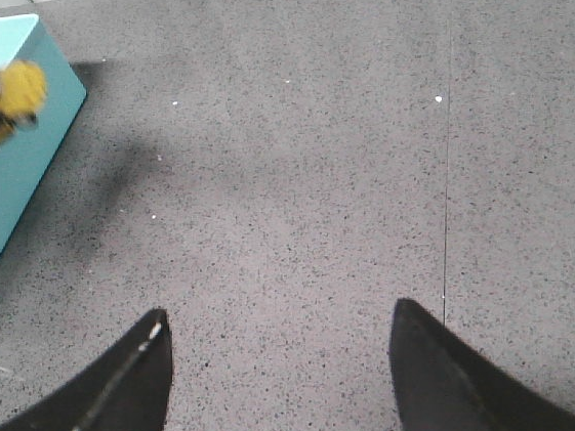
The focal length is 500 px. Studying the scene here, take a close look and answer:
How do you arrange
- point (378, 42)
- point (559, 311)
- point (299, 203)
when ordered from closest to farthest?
point (559, 311) → point (299, 203) → point (378, 42)

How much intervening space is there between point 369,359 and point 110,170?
12.52 inches

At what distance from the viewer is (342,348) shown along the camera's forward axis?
1.159ft

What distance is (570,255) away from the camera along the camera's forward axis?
1.135ft

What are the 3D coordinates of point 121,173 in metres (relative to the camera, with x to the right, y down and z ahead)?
(-0.166, -0.042, 0.501)

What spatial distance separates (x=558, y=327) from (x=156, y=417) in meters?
0.301

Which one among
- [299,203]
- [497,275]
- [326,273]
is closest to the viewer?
[497,275]

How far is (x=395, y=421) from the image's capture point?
0.322 metres

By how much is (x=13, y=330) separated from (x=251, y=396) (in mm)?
228

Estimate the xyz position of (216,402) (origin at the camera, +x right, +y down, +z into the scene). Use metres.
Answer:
(-0.050, 0.131, 0.357)

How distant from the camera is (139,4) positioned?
2.133 ft

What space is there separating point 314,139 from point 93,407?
0.399 meters

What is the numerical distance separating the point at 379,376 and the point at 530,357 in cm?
9.3

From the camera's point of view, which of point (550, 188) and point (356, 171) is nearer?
point (550, 188)

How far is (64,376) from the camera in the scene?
40.0 cm

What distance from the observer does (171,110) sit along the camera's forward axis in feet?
1.738

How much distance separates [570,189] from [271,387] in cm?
25.5

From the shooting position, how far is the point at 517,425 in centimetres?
6.8

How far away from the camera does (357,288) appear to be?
374 millimetres

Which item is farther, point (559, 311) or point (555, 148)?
point (555, 148)

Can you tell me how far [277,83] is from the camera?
1.669ft

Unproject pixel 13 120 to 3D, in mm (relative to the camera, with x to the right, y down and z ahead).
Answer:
(-181, -63, 332)

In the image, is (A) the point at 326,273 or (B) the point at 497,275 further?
(A) the point at 326,273
